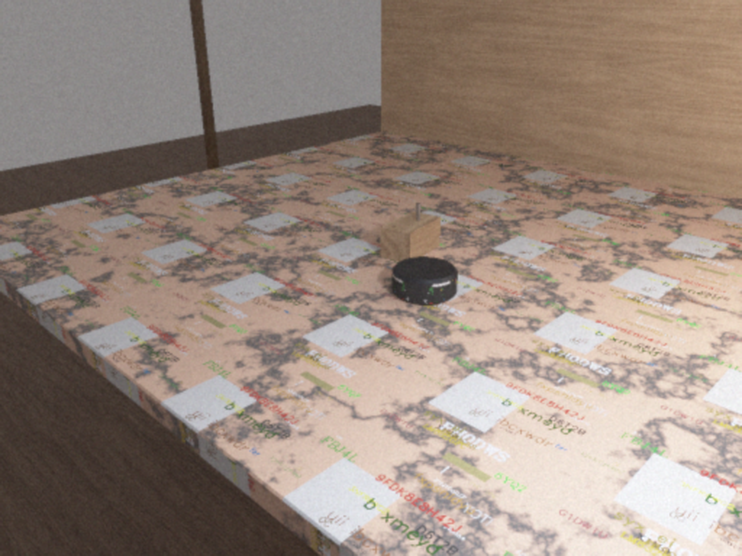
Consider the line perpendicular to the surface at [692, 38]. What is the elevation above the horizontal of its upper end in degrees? 0°.
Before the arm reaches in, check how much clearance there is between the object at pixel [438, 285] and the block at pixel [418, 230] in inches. 2.1 in.
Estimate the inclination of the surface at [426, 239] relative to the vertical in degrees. 0°.
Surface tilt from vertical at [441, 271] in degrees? 88°.
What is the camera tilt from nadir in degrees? 66°.
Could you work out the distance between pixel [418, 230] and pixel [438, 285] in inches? 6.0 in.
